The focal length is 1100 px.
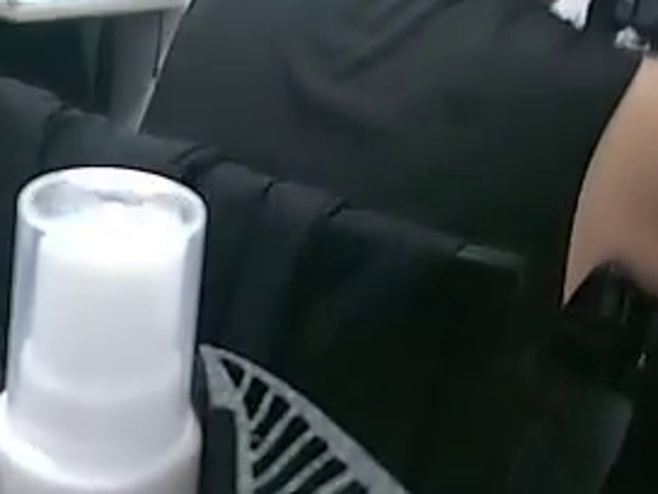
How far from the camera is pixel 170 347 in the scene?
116 millimetres

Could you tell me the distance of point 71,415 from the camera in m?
0.11

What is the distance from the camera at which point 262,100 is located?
76.1 cm

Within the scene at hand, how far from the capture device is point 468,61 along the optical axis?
721 mm

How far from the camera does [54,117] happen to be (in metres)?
0.71

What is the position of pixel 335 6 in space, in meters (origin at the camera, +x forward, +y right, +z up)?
(0.764, 0.005, 0.167)

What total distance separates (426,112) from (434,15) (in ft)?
0.23

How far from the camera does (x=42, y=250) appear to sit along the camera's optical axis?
111 mm

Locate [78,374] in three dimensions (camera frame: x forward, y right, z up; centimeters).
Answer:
(11.3, -2.6, -1.3)

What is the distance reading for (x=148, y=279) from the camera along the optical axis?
0.364 ft

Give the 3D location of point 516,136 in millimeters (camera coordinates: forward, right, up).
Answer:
(708, 115, 69)

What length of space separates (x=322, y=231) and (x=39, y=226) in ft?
1.84

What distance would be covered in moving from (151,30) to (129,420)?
2.39 meters

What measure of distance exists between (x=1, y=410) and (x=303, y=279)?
559mm

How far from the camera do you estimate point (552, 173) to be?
2.326 feet

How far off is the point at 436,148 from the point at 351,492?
0.62 meters

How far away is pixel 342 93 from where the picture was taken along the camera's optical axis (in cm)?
73.9

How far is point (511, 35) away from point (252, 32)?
178 millimetres
